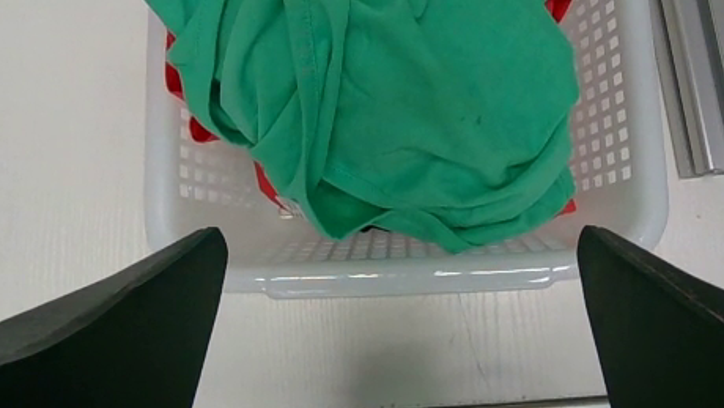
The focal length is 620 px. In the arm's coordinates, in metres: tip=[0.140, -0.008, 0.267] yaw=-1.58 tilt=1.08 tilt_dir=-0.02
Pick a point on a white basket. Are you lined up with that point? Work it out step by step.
White basket: at (199, 185)
Going straight down, the gripper lands at: (400, 265)
Offset right in the picture ≈ -0.109 m
Offset up in the picture ≈ 0.045 m
Picture right, in the arm's axes = (cos(yaw), sin(yaw)) = (cos(-1.58), sin(-1.58)) = (-0.009, -1.000)
Picture up, in the arm's axes = (-sin(yaw), cos(yaw)) = (1.000, -0.009)
Move = offset right × picture right + offset up × picture up = -0.109 × (-0.009, -1.000) + 0.045 × (1.000, -0.009) = (0.046, 0.109) m
New position = tip + move = (0.140, -0.008) + (0.046, 0.109) = (0.186, 0.101) m
Length of the move = √(0.046² + 0.109²) = 0.118 m
Lined up (within 0.02 m)? 0.118 ≥ 0.02, so no
